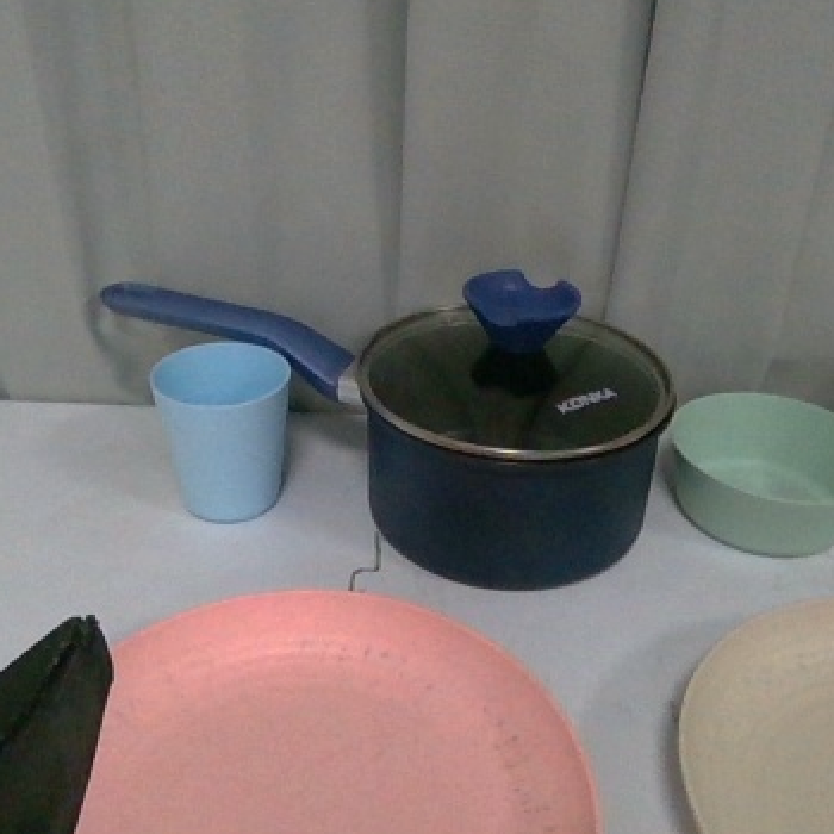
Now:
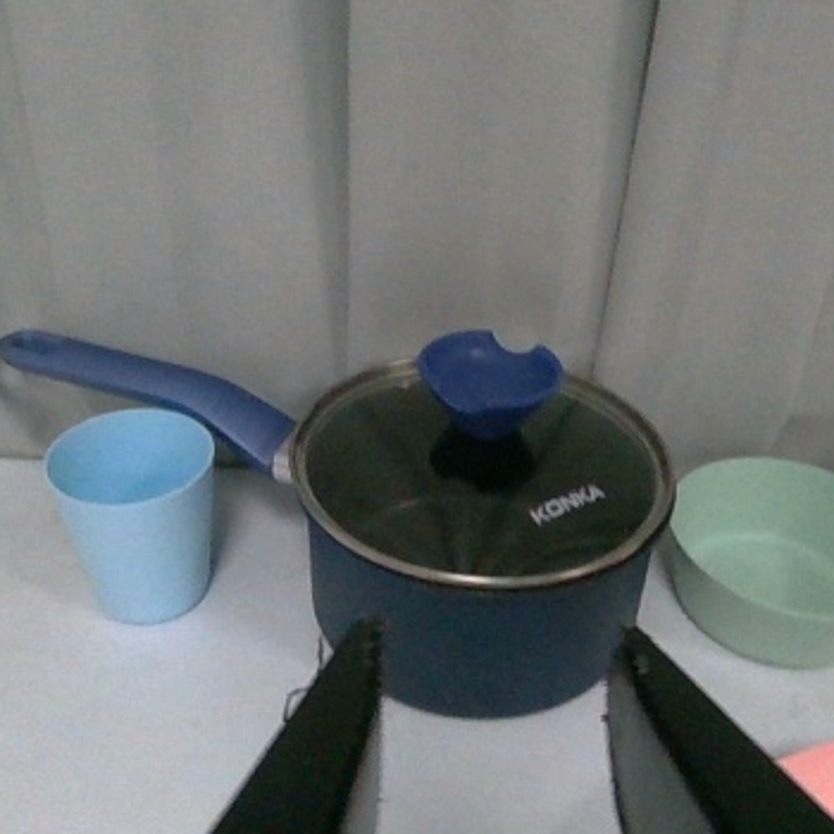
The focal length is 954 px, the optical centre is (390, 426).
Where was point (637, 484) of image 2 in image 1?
[644, 388]
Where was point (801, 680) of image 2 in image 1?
[784, 566]
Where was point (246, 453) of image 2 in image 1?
[315, 378]
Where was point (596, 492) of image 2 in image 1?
[610, 392]
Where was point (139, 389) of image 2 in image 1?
[224, 325]
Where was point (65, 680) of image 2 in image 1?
[164, 563]
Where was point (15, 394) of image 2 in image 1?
[109, 340]
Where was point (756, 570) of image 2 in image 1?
[746, 488]
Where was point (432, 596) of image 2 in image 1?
[474, 469]
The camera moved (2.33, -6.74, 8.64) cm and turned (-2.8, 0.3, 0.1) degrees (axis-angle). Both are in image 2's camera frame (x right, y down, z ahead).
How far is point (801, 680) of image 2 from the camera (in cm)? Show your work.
Match in image 1: (784, 566)
Lens distortion: small
Corrected for the turn = (784, 566) rotated by (2.8, -0.3, -0.1) degrees = (776, 518)
Shift in y = 518 − 680 = -162 px
Pixels from centre = 518 − 426 = 92 px
Depth = (focal length × move down − pixels from centre × move ahead) / shift = (954 × (-6.74) − 92 × 8.64) / (-162) = (-6429.96 − 794.88) / (-162) = -7224.84 / (-162) = 44.6 cm
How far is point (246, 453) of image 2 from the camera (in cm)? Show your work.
Match in image 1: (315, 378)
Lens distortion: small
Corrected for the turn = (315, 378) rotated by (2.8, -0.3, -0.1) degrees = (310, 331)
Shift in y = 331 − 453 = -122 px
Pixels from centre = 331 − 426 = -95 px
Depth = (focal length × move down − pixels from centre × move ahead) / shift = (954 × (-6.74) − (-95) × 8.64) / (-122) = (-6429.96 − (-820.8)) / (-122) = -5609.16 / (-122) = 46.0 cm
